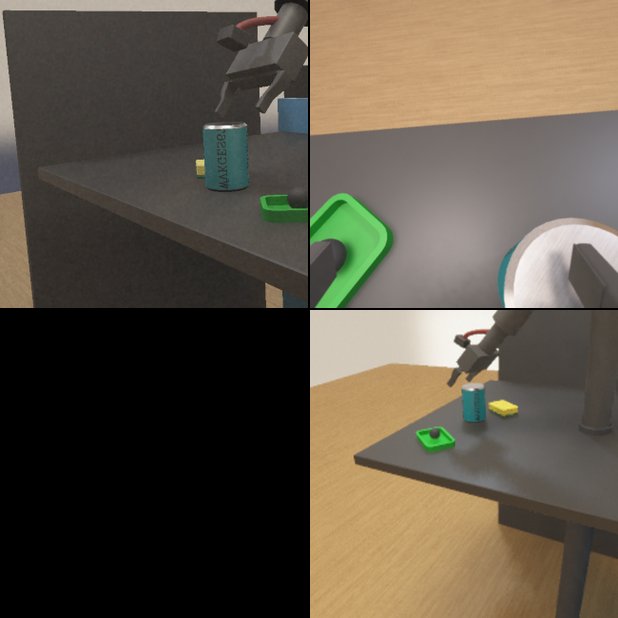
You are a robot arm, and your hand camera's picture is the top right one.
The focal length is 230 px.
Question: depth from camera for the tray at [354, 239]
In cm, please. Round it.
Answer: 23

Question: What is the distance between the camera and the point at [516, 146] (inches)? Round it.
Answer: 10

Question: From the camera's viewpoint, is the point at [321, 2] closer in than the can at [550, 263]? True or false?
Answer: false

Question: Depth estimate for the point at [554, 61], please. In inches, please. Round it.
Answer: 61

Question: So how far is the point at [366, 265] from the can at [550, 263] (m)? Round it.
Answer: 0.17

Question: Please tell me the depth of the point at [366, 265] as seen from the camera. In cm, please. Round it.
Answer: 20

